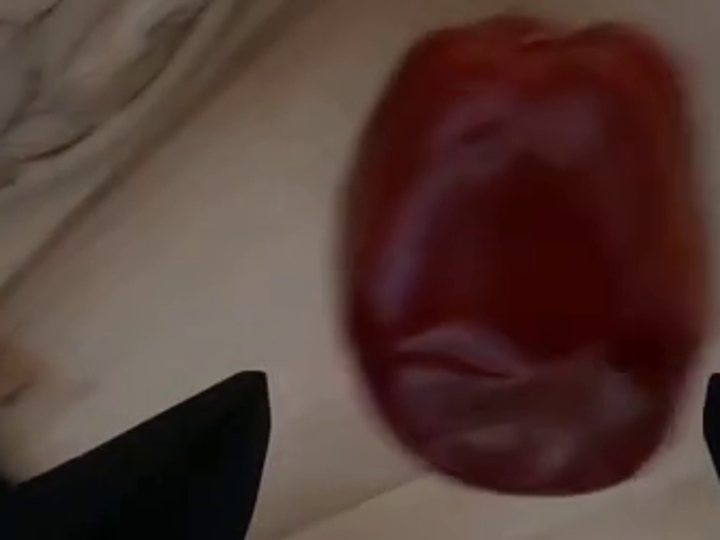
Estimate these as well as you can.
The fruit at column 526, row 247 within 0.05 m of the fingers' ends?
Yes
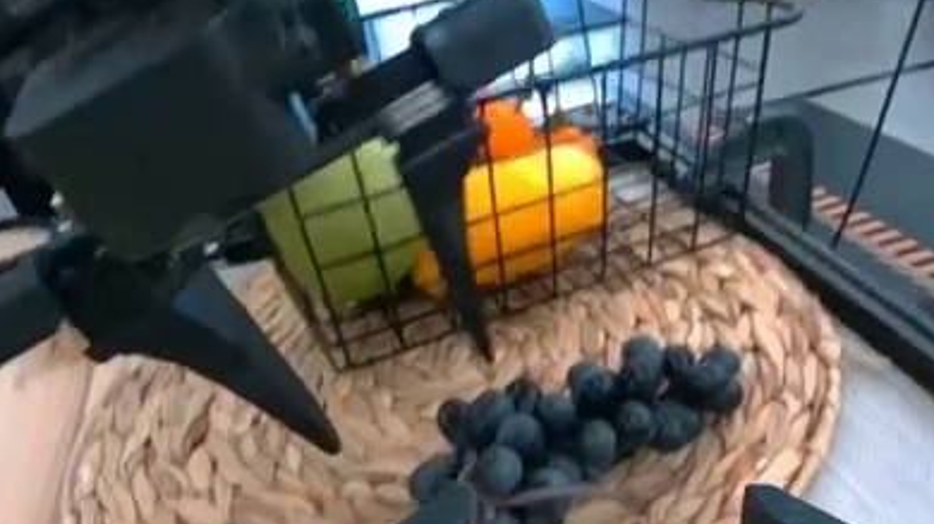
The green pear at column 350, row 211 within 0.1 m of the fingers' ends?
No
